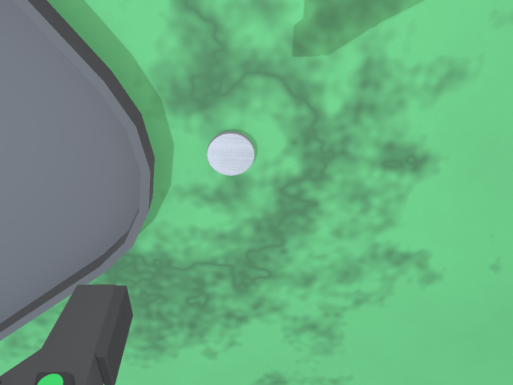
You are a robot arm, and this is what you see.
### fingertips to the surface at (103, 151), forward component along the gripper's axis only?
78 millimetres

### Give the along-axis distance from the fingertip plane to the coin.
80 millimetres

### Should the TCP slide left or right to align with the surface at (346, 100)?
right

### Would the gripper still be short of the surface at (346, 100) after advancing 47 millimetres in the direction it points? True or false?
true

